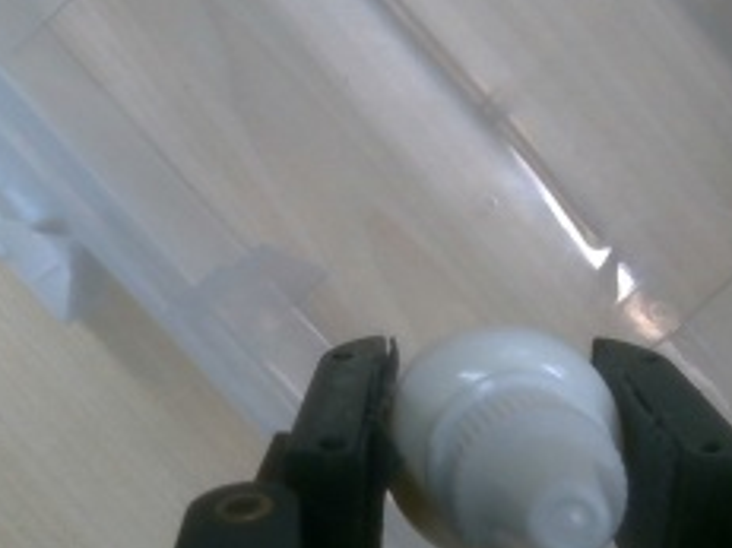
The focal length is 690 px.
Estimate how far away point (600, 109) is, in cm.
22.4
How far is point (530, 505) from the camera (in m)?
0.071
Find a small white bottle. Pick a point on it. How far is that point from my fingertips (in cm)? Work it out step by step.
Where the fingertips would meet: pixel (477, 385), depth ≈ 11.2 cm
Small white bottle: pixel (505, 426), depth ≈ 7.7 cm
Forward = object depth - fingertip depth = 7.7 - 11.2 = -3.5 cm
Right of the fingertips ≈ 0.0 cm
Down from the fingertips ≈ 0.3 cm
Total distance = √(forward² + right² + down²) = √((-3.5)² + 0.0² + 0.3²) = 3.5 cm
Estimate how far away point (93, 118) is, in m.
0.224
